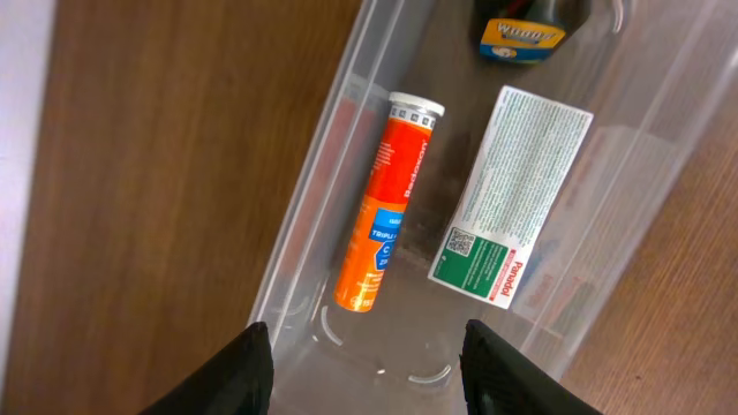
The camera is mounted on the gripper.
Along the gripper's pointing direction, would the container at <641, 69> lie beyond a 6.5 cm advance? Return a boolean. true
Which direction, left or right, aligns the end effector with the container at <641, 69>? right
